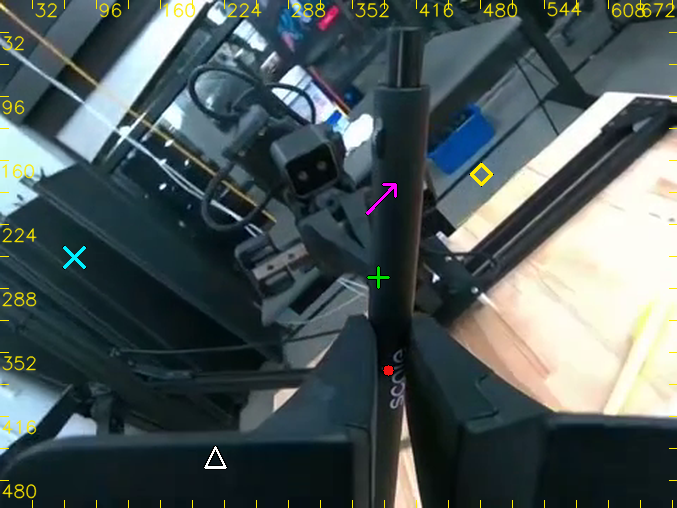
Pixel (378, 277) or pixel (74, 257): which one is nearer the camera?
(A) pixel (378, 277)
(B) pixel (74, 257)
(A)
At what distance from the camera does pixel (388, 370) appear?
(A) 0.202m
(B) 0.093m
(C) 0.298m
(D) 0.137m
(B)
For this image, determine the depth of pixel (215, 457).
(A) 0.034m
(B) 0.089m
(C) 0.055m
(A)
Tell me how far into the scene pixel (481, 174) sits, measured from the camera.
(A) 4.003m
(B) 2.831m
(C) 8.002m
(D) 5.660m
(B)
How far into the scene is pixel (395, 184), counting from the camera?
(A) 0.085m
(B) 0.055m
(A)
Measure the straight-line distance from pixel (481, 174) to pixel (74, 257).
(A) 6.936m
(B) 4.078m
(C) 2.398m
(C)
